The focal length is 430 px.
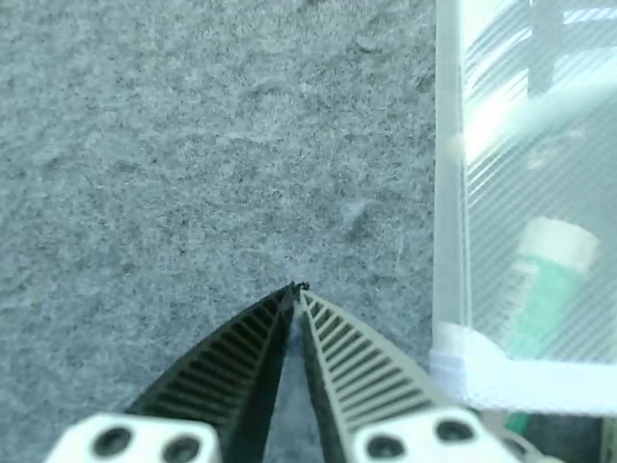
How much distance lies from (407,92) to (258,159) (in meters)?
0.06

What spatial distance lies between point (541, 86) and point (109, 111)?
14.6cm

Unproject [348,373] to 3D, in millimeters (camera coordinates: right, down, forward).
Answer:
(8, 31, 94)

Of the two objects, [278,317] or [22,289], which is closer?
[278,317]

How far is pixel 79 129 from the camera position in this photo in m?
0.15

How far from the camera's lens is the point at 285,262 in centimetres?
14.0

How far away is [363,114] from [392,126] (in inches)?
0.42

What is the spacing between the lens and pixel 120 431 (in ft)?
0.23

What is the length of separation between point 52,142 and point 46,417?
3.52 inches

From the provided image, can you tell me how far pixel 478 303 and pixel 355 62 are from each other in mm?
89

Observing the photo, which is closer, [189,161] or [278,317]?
[278,317]

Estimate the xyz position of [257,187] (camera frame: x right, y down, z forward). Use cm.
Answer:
(-1.7, -1.4, 14.4)

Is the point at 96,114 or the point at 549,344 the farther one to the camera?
the point at 96,114

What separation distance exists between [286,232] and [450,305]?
2.23 inches

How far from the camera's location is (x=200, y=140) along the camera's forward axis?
0.15 metres

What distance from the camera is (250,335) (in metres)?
0.11

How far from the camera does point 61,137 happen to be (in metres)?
0.15

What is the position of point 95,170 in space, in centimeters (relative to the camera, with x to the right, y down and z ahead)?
(-7.2, -2.0, 14.7)

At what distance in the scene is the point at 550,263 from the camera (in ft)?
0.44

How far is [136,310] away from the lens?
0.14m

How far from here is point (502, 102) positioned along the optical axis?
0.475 ft
